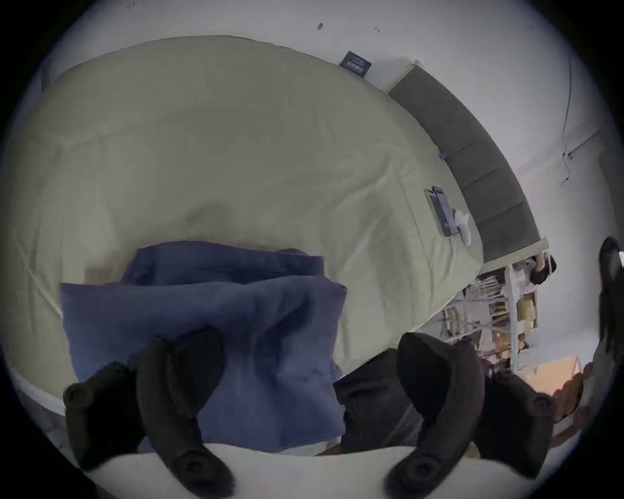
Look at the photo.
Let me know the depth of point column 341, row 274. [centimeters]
21.7 centimeters
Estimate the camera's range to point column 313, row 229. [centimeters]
21.4 centimeters
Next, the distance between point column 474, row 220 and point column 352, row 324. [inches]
29.3 inches
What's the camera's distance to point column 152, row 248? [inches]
4.2 inches
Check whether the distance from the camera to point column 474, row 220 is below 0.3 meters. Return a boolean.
false
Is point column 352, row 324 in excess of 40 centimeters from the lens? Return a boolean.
false
